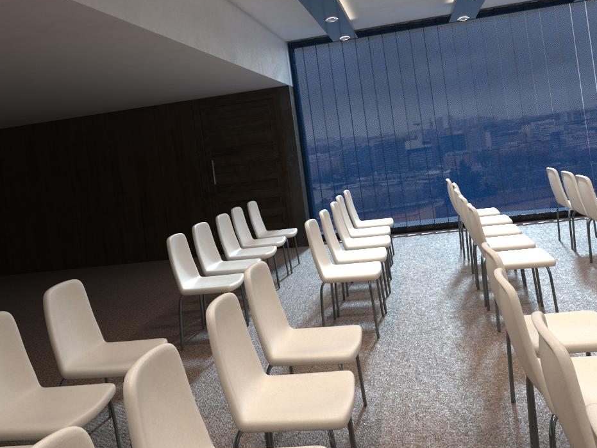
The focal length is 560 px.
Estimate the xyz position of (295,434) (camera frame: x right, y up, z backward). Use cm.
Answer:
(-1, -110, -316)

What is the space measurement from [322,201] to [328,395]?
6317 millimetres

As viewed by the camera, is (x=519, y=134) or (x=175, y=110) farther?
(x=175, y=110)

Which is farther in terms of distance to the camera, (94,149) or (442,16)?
(94,149)

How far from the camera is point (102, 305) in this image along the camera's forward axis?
6657 millimetres

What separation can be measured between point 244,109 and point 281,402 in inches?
260

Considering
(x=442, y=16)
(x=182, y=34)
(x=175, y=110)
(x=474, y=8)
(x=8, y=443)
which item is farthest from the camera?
(x=175, y=110)

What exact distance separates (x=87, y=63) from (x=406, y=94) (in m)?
4.92

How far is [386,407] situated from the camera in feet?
10.9

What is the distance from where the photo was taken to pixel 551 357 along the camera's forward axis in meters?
1.63

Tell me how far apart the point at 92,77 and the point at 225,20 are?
4.78ft

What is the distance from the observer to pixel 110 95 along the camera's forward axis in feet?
22.8

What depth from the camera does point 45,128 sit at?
363 inches

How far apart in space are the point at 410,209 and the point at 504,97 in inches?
83.9

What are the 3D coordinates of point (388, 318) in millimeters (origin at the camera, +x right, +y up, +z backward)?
(746, -767, -4828)

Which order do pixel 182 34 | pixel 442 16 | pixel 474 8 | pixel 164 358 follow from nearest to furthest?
1. pixel 164 358
2. pixel 182 34
3. pixel 474 8
4. pixel 442 16

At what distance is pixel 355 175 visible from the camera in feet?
28.1

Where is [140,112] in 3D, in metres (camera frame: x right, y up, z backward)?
(-2.53, 1.77, -8.84)

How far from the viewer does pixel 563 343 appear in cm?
263

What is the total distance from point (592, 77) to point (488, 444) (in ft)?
21.8

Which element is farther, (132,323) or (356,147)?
(356,147)

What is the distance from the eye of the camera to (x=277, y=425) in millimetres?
2290

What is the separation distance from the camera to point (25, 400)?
9.36 ft
